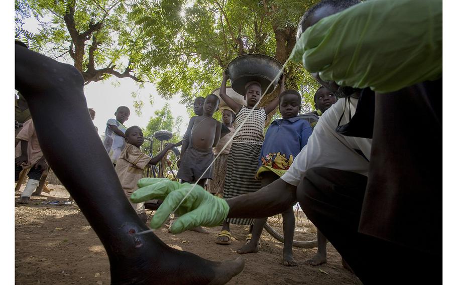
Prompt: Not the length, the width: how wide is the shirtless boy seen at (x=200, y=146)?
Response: approximately 24 centimetres

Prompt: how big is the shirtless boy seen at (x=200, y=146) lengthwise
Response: approximately 105 centimetres

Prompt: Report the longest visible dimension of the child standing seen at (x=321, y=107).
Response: approximately 114 centimetres

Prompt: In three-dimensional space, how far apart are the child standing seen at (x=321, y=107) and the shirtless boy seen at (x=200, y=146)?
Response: approximately 95 centimetres

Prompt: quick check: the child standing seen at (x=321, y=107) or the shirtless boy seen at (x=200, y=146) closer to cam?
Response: the child standing

